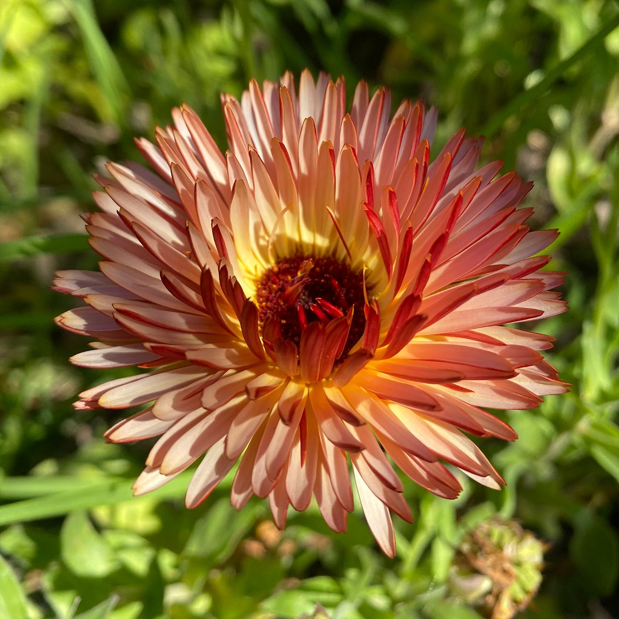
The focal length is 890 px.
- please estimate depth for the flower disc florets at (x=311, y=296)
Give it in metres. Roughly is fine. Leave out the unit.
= 0.13
